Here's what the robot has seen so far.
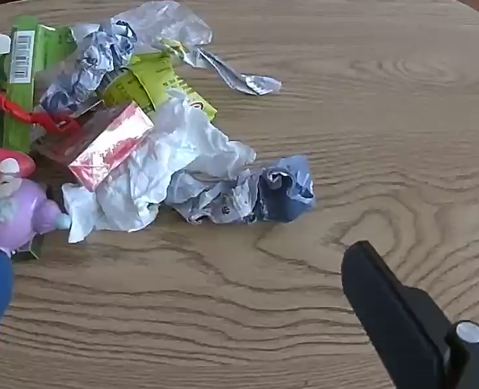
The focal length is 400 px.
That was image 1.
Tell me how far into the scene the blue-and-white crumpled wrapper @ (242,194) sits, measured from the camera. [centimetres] 23.5 centimetres
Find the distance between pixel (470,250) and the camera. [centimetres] 24.3 centimetres
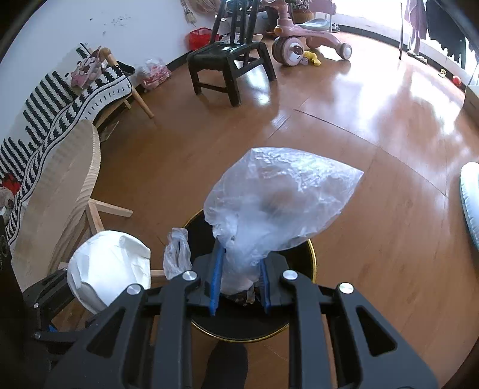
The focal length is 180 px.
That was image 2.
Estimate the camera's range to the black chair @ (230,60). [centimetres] 68.1 centimetres
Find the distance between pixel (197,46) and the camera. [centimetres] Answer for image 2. 146.2 centimetres
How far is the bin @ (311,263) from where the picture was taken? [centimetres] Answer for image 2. 24.2 centimetres
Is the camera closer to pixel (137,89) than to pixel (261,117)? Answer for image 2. no
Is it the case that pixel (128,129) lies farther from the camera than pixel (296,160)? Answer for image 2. yes
